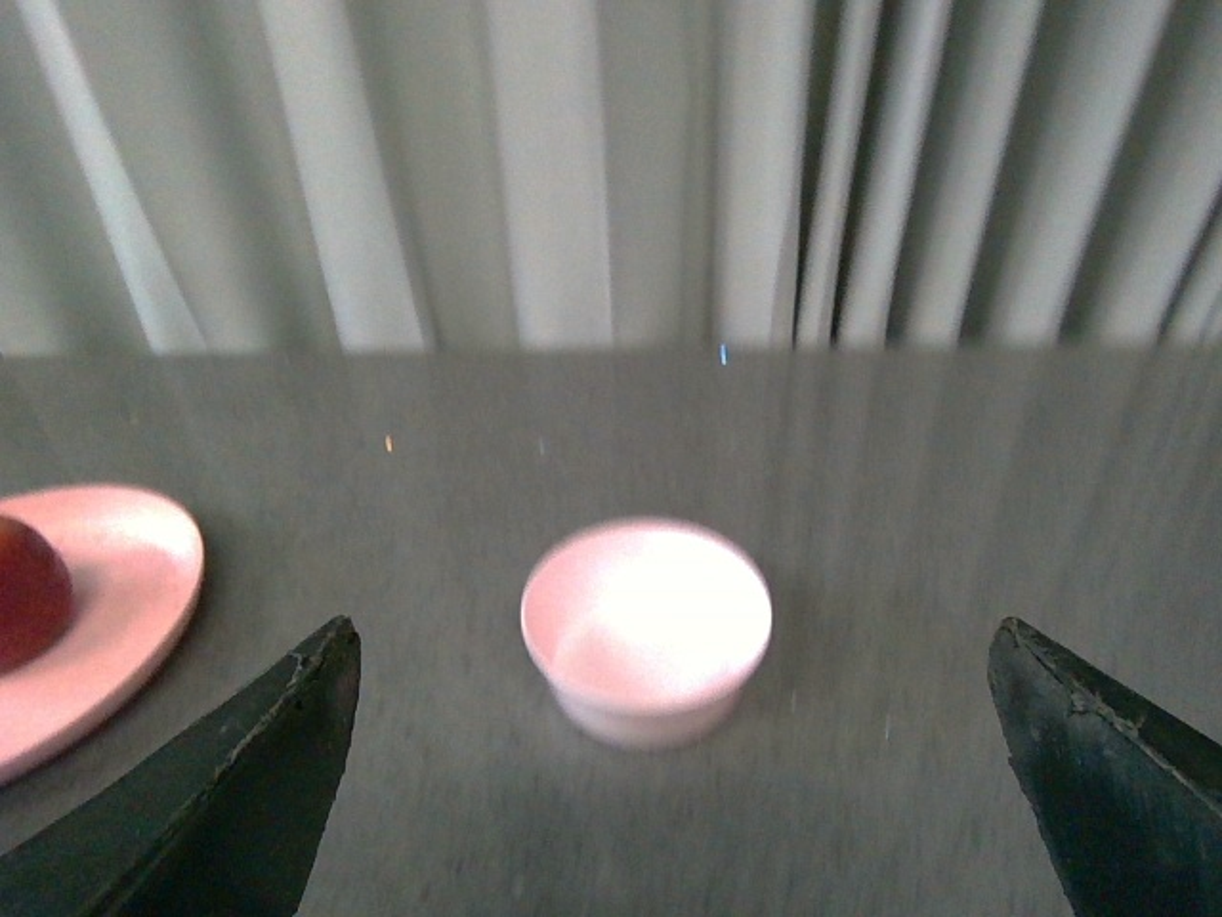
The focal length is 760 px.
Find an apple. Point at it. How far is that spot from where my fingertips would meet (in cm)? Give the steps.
Where the fingertips would meet: pixel (671, 638), depth ≈ 10.0 cm
Apple: pixel (35, 583), depth ≈ 38.8 cm
Ahead = object depth - fingertip depth = 38.8 - 10.0 = 28.8 cm
Right of the fingertips ≈ -30.5 cm
Down from the fingertips ≈ 3.7 cm
Straight-line distance = √(ahead² + right² + down²) = √(28.8² + (-30.5)² + 3.7²) = 42.1 cm
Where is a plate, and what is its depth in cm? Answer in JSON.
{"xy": [128, 545], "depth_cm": 47.0}
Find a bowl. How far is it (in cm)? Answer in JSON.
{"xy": [646, 612], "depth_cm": 42.5}
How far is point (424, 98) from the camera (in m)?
0.614
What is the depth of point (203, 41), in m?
0.587
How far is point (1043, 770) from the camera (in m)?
0.089
